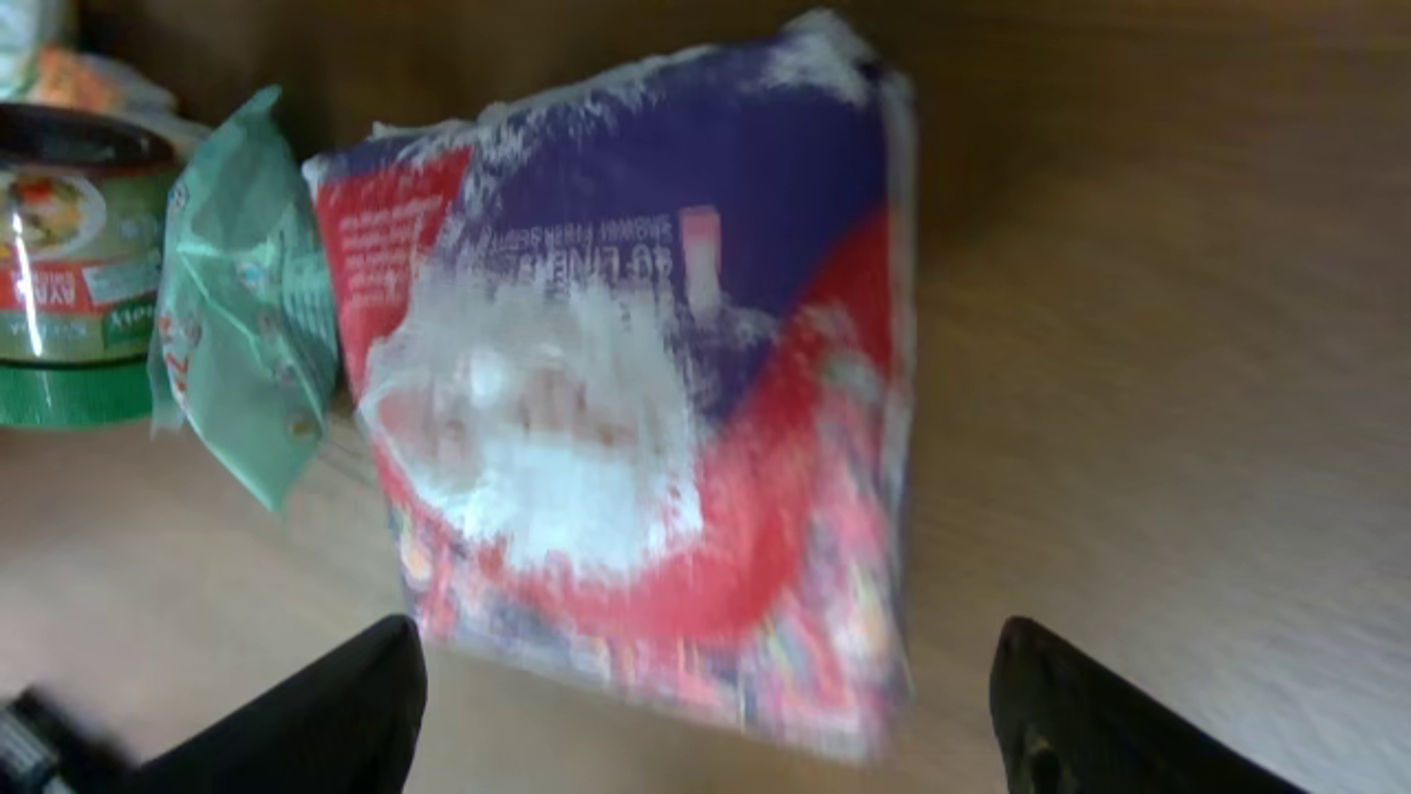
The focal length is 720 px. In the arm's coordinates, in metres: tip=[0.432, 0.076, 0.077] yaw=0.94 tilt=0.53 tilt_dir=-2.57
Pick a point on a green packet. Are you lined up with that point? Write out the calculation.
Green packet: at (243, 360)
Where the gripper would land: (789, 560)
Offset right in the picture ≈ -0.188 m
Offset up in the picture ≈ 0.013 m
Picture right, in the arm's axes = (cos(yaw), sin(yaw)) = (cos(0.94), sin(0.94)) = (0.590, 0.808)
Picture up, in the arm's axes = (-sin(yaw), cos(yaw)) = (-0.808, 0.590)
Move = offset right * picture right + offset up * picture up = -0.188 * (0.590, 0.808) + 0.013 * (-0.808, 0.590) = (-0.121, -0.144) m
New position = tip + move = (0.432, 0.076) + (-0.121, -0.144) = (0.311, -0.068) m
Distance to move = sqrt((-0.121)^2 + (-0.144)^2) = 0.188 m
Lined up (within 0.02 m)? 0.188 >= 0.02, so no
